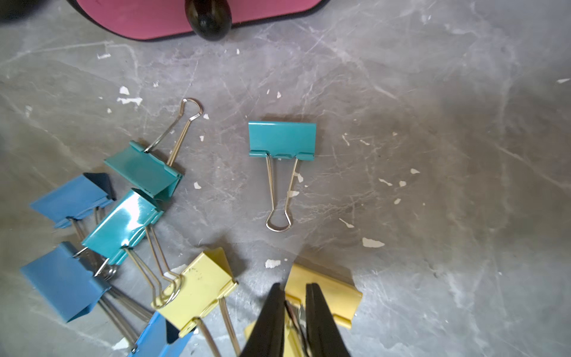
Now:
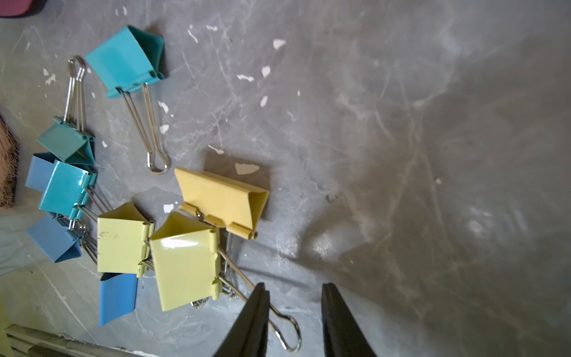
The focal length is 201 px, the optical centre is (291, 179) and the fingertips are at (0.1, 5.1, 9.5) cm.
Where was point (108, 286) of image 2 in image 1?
[169, 351]
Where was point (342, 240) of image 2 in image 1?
[442, 305]
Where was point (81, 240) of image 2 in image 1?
[104, 294]
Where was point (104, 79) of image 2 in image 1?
[253, 141]
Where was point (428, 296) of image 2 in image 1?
[493, 345]
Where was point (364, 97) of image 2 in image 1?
[464, 219]
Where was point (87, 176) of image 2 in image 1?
[155, 213]
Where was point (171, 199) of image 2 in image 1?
[280, 256]
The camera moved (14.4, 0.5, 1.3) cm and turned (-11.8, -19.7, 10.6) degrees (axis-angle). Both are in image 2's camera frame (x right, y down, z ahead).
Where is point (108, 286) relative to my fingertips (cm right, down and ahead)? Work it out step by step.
Same point in image 1: (169, 351)
Lens distortion: small
With the camera's turn undone = (169, 351) rotated by (11.8, 19.7, -10.6) degrees = (281, 286)
Shift in x = 281 − 108 = 173 px
Pixels from centre = 281 − 291 = -10 px
Depth = (focal length × move right − pixels from centre × move ahead) / shift = (201 × 14.4 − (-10) × 1.3) / 173 = (2894.4 − (-13)) / 173 = 2907.4 / 173 = 16.8 cm
Right of the camera ≈ -15.4 cm
Down from the camera ≈ 8.4 cm
From the fingertips = (right, down, depth) − fingertips = (-15.4, 8.4, 16.8) − (0.1, 5.1, 9.5) = (-15.5, 3.3, 7.3) cm
Would closing now pinch that exact spot? no
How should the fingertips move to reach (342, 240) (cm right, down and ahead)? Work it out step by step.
Same point in image 1: (442, 305)
Lens distortion: small
With the camera's turn undone = (442, 305) rotated by (11.8, 19.7, -10.6) degrees = (592, 249)
Shift in x = 592 − 342 = 250 px
Pixels from centre = 592 − 291 = 301 px
Depth = (focal length × move right − pixels from centre × move ahead) / shift = (201 × 14.4 − 301 × 1.3) / 250 = (2894.4 − 391.3) / 250 = 2503.1 / 250 = 10.0 cm
Right of the camera = (x − centre x) × depth / focal length = (342 − 291) × 10.0 / 201 = 2.5 cm
Down from the camera = (y − centre y) × depth / focal length = (240 − 179) × 10.0 / 201 = 3.0 cm
From the fingertips = (right, down, depth) − fingertips = (2.5, 3.0, 10.0) − (0.1, 5.1, 9.5) = (2.4, -2.1, 0.5) cm
Would closing now pinch that exact spot? maybe
